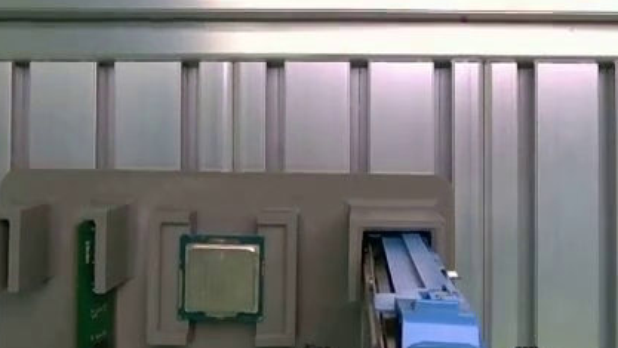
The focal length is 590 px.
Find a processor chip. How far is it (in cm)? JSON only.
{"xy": [220, 265], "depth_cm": 25.1}
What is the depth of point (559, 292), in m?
0.277
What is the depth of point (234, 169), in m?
0.271
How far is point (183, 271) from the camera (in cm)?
25.3
